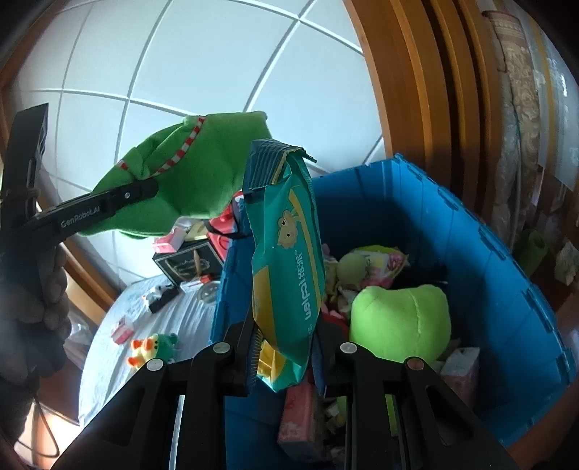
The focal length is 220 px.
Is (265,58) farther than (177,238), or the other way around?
(177,238)

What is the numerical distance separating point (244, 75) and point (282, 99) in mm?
143

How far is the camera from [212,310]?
71.1cm

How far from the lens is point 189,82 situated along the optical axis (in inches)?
19.70

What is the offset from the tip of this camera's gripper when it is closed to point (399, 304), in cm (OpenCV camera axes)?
(12.5, 2.7, 8.9)

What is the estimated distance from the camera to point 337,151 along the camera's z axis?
26.61 inches

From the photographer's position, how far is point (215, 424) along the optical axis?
0.151ft

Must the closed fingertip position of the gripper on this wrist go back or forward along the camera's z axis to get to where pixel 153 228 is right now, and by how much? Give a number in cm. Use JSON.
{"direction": "forward", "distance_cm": 5.8}

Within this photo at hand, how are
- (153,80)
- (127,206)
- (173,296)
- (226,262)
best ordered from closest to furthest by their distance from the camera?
(127,206)
(226,262)
(153,80)
(173,296)

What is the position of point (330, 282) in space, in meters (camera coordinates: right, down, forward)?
(0.099, 0.077, 0.484)

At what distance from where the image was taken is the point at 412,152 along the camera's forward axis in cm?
55.6

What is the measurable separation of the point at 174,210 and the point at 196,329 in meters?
0.580

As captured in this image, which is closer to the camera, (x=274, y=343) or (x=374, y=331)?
(x=274, y=343)

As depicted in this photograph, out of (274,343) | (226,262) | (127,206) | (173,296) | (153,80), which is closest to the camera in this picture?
(274,343)

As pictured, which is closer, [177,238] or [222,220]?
[222,220]

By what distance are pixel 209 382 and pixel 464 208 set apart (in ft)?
1.235

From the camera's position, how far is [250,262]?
16.24 inches

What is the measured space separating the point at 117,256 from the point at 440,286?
131.1 centimetres

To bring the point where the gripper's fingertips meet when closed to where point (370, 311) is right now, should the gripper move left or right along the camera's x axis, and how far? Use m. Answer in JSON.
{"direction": "right", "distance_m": 0.093}

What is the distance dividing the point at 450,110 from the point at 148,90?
37.64 inches

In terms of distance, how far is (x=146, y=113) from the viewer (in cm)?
54.1

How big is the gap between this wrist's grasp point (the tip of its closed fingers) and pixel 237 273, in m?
0.237

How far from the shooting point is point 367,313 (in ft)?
0.753

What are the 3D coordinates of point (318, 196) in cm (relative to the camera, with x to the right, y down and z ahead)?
(8.1, -12.4, 52.5)

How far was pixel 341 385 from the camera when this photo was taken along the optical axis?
0.222ft

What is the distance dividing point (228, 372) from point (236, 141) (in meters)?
0.177

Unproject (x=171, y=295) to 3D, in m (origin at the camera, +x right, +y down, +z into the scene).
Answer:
(-0.466, 0.197, 0.819)
